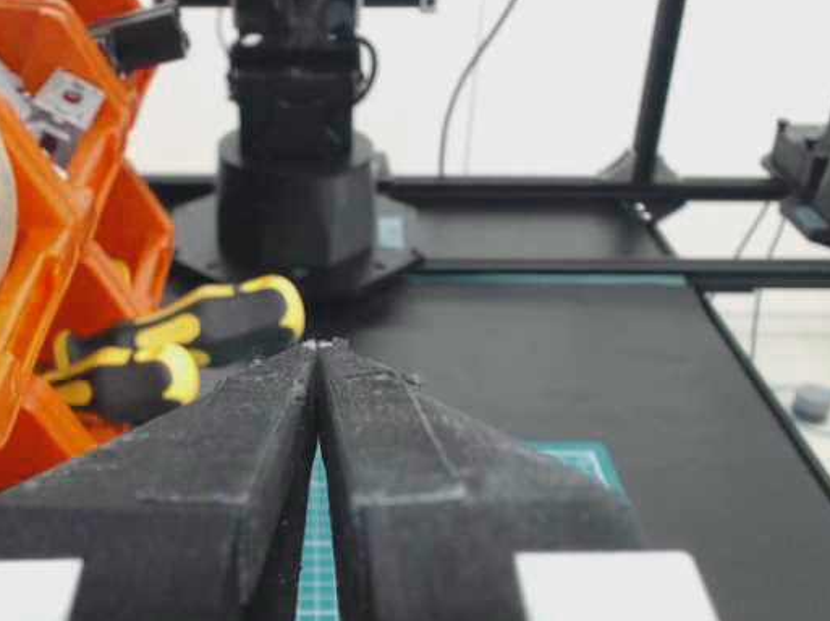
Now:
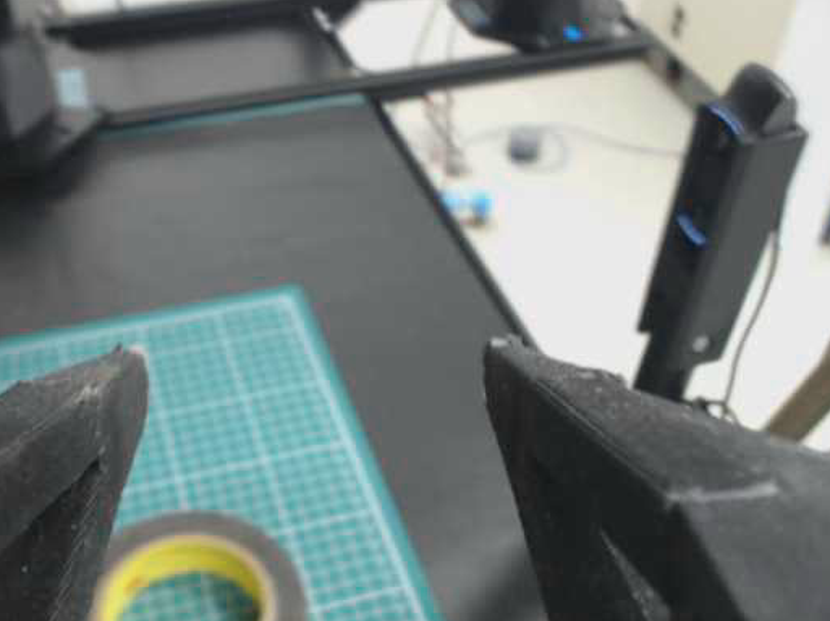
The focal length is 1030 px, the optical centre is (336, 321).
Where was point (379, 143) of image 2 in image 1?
[699, 325]
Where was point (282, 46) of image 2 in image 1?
[598, 229]
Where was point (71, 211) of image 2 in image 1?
[375, 339]
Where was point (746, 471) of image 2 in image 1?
on the gripper
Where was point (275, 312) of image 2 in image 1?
[577, 464]
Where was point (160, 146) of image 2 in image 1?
[469, 296]
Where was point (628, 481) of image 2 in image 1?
on the gripper
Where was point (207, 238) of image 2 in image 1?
[509, 385]
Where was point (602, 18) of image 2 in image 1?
out of view
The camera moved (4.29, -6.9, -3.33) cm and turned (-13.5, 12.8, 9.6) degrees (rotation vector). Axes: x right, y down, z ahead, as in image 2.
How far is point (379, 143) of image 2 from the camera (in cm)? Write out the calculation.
In image 1: (699, 325)
Lens distortion: small
Corrected for the turn = (699, 325) rotated by (13.5, -12.8, -9.6) degrees = (438, 43)
Disparity in y = 43 − 143 = -100 px
Pixels from centre = 43 − 321 = -278 px
Depth = (focal length × move down − pixels from centre × move ahead) ÷ disparity = (1030 × (-6.9) − (-278) × (-3.33)) ÷ (-100) = (-7107 − 925.74) ÷ (-100) = -8032.74 ÷ (-100) = 80.3 cm
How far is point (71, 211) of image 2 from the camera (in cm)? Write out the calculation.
In image 1: (375, 339)
Lens distortion: small
Corrected for the turn = (375, 339) rotated by (13.5, -12.8, -9.6) degrees = (122, 104)
Disparity in y = 104 − 211 = -107 px
Pixels from centre = 104 − 321 = -217 px
Depth = (focal length × move down − pixels from centre × move ahead) ÷ disparity = (1030 × (-6.9) − (-217) × (-3.33)) ÷ (-107) = (-7107 − 722.61) ÷ (-107) = -7829.61 ÷ (-107) = 73.2 cm
